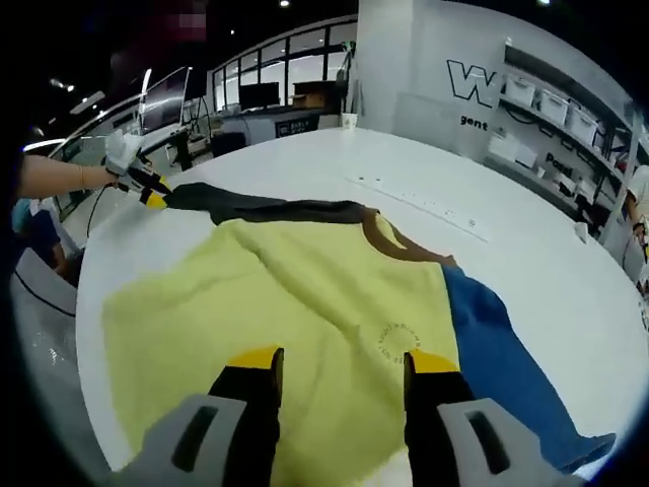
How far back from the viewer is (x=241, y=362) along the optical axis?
84mm

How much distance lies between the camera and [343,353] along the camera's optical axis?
6.14 inches

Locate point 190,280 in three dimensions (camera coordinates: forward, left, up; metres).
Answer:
(0.204, 0.166, -0.032)

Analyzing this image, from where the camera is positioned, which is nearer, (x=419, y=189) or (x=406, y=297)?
(x=406, y=297)

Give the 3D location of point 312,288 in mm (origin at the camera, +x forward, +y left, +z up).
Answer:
(195, 20, -34)

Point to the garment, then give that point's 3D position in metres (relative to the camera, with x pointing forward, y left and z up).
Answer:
(294, 324), at (0.176, 0.035, -0.062)

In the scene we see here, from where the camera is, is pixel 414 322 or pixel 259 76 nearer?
pixel 414 322

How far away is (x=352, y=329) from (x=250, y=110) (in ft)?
9.638

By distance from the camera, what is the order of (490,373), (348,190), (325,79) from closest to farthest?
1. (490,373)
2. (348,190)
3. (325,79)

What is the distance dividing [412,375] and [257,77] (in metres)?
5.482

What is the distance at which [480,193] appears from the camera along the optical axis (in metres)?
0.427

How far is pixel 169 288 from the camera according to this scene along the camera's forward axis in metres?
0.193

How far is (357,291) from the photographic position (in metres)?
0.197

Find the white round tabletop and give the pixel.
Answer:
(305, 166)

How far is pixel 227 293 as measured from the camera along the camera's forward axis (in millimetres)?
196

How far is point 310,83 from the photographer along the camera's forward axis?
261.5cm

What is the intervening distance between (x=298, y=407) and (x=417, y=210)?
1.062 ft

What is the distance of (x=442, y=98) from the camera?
171.7 cm

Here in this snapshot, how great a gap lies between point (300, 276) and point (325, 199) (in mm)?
182
